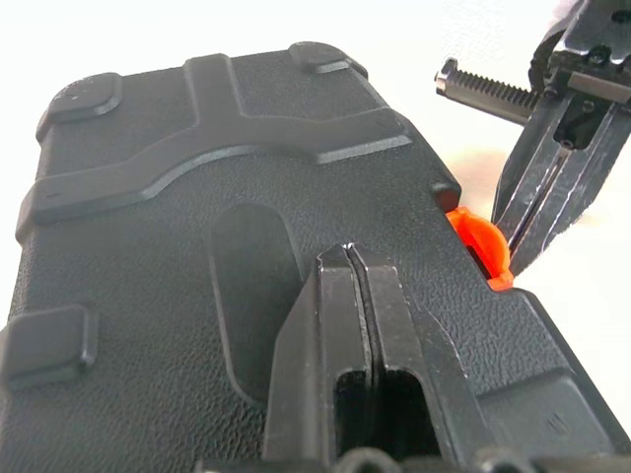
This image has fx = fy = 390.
From this vantage point, how far off is the point at (35, 435)? Answer in cm.
Answer: 8.1 centimeters from the camera.
I'd like to know how much farther the point at (331, 74) is than the point at (562, 166) from where the camera is. Answer in cm.
Answer: Looks like 2.8 centimeters.
Tell me the distance from the viewpoint to the point at (554, 437). Answer in cm.
Answer: Its depth is about 8.1 centimeters.
Need depth of the point at (197, 199) from the camera. Answer in cm.
Answer: About 12.0 centimeters from the camera.
What's the depth of the point at (223, 194) in this frame? Answer in cm.
Answer: Maybe 12.2 centimeters.
Camera-to-point at (344, 206) range? Answer in cm.
Answer: 11.8 centimeters from the camera.
Tell me the distance between the point at (554, 437) and the point at (331, 74). Answer in cm.
Answer: Estimated: 13.3 centimeters.
